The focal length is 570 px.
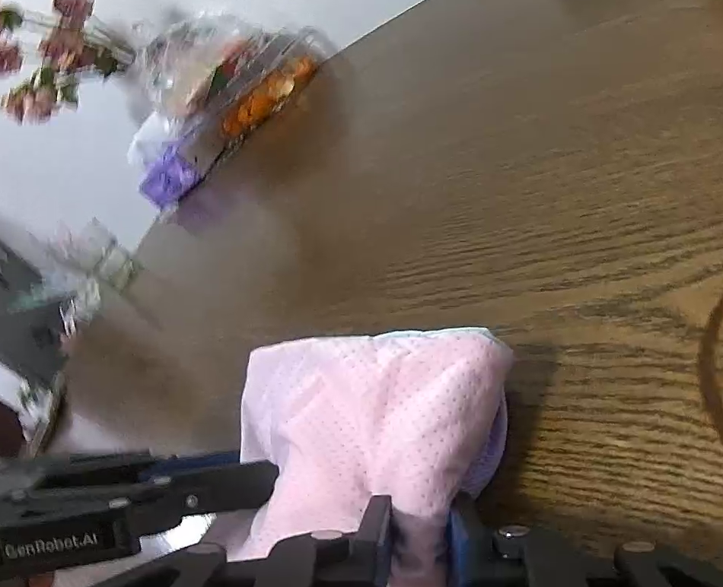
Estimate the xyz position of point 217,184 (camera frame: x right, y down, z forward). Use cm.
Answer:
(-20.8, -16.0, 79.2)

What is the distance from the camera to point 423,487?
13.2 centimetres

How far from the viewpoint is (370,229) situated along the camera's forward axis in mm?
342

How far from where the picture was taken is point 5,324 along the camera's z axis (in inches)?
105.48

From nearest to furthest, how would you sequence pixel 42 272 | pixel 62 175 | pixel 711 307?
pixel 711 307 < pixel 62 175 < pixel 42 272

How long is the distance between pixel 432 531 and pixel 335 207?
1.002 ft

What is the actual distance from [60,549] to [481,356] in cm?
15.2

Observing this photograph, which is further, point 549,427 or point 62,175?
point 62,175

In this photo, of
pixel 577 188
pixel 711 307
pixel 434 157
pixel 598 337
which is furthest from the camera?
pixel 434 157

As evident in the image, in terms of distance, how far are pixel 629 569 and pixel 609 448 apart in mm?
76

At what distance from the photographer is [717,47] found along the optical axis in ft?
0.72

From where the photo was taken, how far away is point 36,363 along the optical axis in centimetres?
272.6

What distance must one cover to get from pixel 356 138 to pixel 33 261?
282.7cm

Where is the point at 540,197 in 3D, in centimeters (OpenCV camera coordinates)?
(7.8, -4.4, 24.1)

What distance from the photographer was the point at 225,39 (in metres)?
0.85

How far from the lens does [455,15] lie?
1.797 ft

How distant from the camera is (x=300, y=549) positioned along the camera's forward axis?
89 millimetres

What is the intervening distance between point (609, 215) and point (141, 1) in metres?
1.02

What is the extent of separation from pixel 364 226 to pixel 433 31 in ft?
1.06

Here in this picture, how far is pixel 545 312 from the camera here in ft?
0.64

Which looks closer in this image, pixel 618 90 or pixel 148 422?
pixel 618 90

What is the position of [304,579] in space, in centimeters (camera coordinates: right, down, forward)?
(-0.9, 4.2, 7.7)

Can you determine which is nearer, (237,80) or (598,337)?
(598,337)
